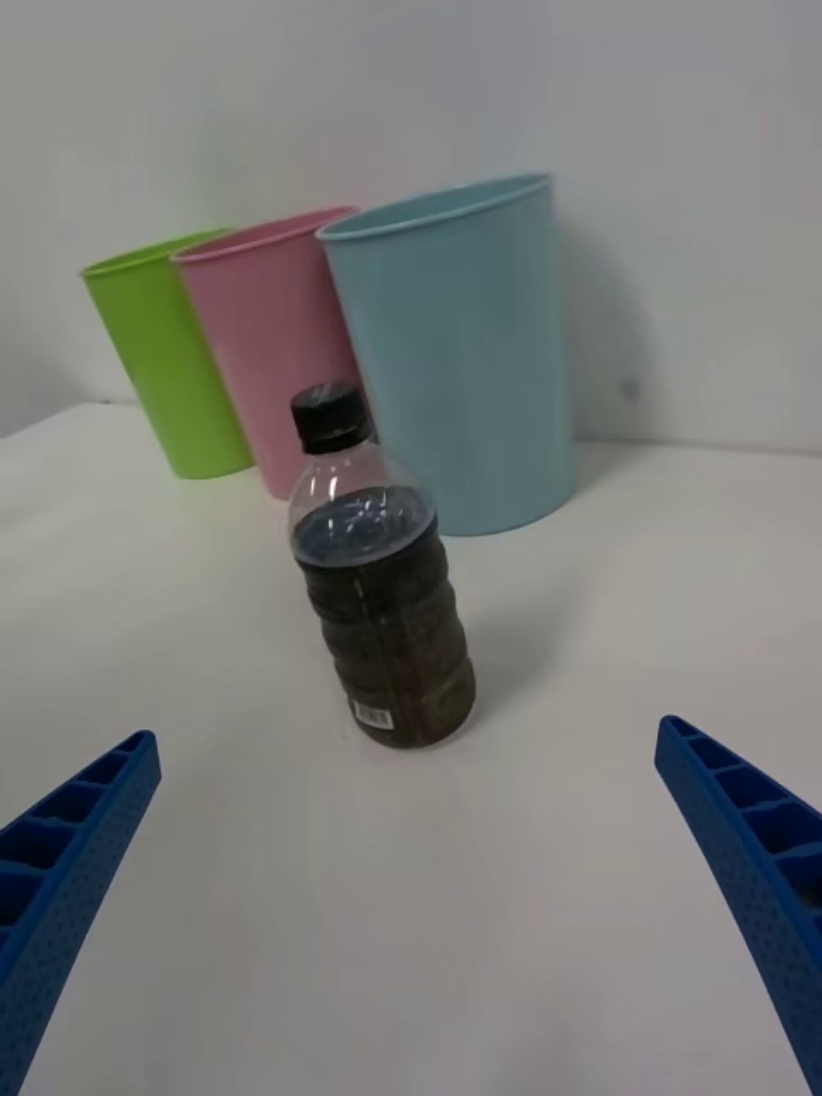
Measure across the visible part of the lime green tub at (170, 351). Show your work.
Physical span ≈ 26.5 cm
Opposite edges: (153, 246), (196, 480)
Apparent span = sqrt((196 - 153)^2 + (480 - 246)^2) = 238 px
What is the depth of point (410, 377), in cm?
45.5
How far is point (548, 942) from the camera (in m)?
0.256
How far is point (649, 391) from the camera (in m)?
0.550
